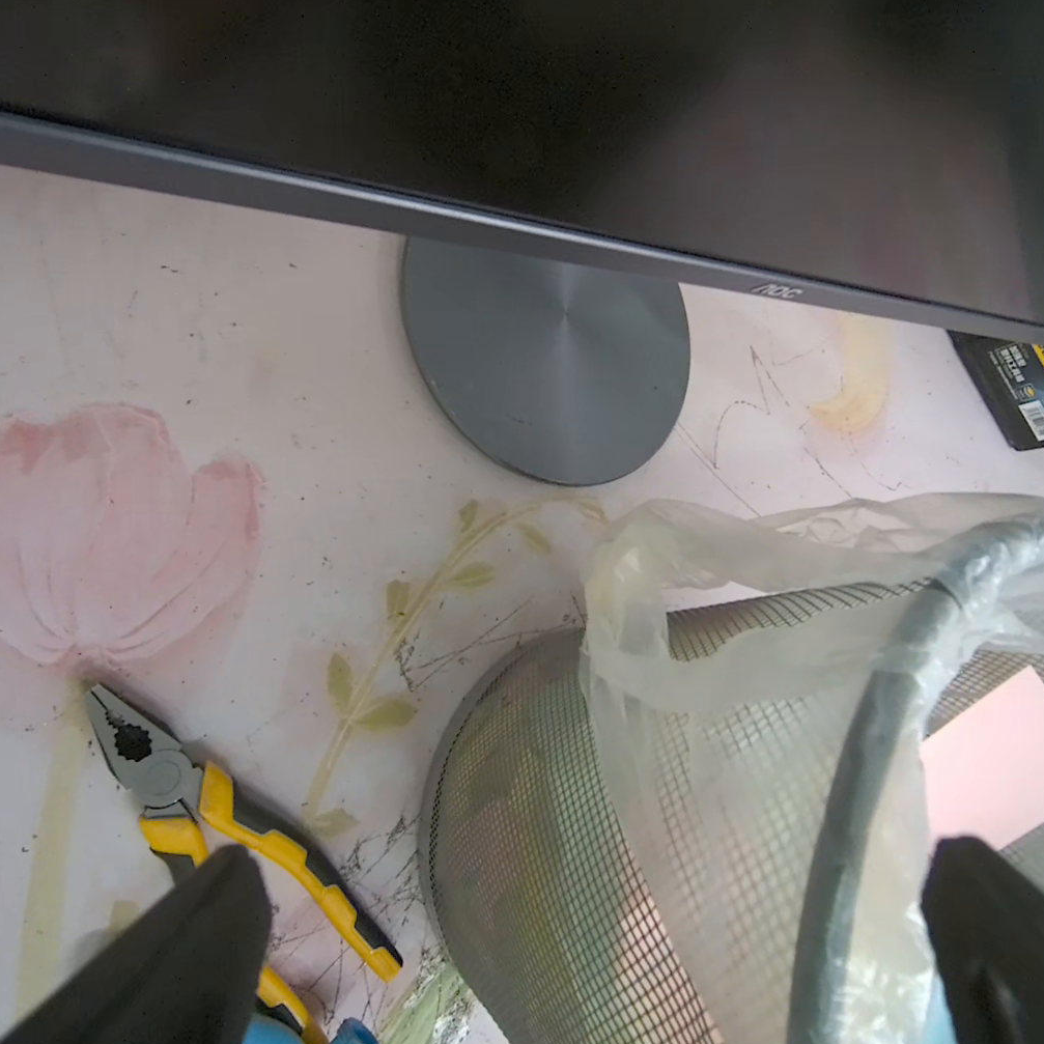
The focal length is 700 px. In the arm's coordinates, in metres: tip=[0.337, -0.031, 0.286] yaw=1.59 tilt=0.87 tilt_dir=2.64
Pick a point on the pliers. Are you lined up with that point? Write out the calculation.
Pliers: pixel (179, 793)
Spot straight below the gripper: (300, 742)
Offset right in the image ≈ -0.046 m
Offset up in the image ≈ -0.016 m
Image right, in the arm's axes = (cos(yaw), sin(yaw)) = (cos(1.59), sin(1.59)) = (-0.019, 1.000)
Image up, in the arm's axes = (-sin(yaw), cos(yaw)) = (-1.000, -0.019)
Move = offset right * image right + offset up * image up = -0.046 * (-0.019, 1.000) + (-0.016) * (-1.000, -0.019) = (0.017, -0.046) m
New position = tip + move = (0.337, -0.031) + (0.017, -0.046) = (0.354, -0.077) m
Length of the move = sqrt(0.017^2 + (-0.046)^2) = 0.049 m
Lined up (within 0.02 m)? 0.049 >= 0.02, so no
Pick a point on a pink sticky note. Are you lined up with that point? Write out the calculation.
Pink sticky note: pixel (1009, 767)
Spot straight below the gripper: (300, 742)
Offset right in the image ≈ 0.213 m
Offset up in the image ≈ -0.004 m
Image right, in the arm's axes = (cos(yaw), sin(yaw)) = (cos(1.59), sin(1.59)) = (-0.019, 1.000)
Image up, in the arm's axes = (-sin(yaw), cos(yaw)) = (-1.000, -0.019)
Move = offset right * image right + offset up * image up = 0.213 * (-0.019, 1.000) + (-0.004) * (-1.000, -0.019) = (0.000, 0.213) m
New position = tip + move = (0.337, -0.031) + (0.000, 0.213) = (0.337, 0.182) m
Length of the move = sqrt(0.000^2 + 0.213^2) = 0.213 m
Lined up (within 0.02 m)? 0.213 >= 0.02, so no
